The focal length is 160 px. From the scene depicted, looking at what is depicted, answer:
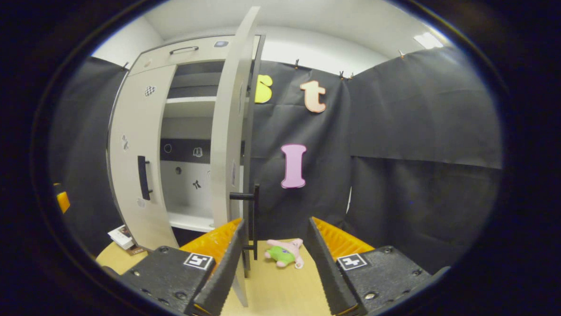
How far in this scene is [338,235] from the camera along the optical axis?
0.301 feet

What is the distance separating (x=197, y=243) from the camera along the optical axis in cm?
8.0

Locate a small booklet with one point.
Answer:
[122, 237]

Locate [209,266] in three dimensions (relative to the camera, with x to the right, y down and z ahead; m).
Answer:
(-0.037, 0.064, 0.053)

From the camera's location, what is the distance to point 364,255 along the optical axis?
0.195 feet

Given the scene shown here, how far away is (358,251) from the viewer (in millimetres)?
70

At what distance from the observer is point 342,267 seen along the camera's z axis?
53 mm

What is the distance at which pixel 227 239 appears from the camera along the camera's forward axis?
0.098 metres

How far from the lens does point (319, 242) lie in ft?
0.289

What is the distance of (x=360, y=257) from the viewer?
0.192 ft
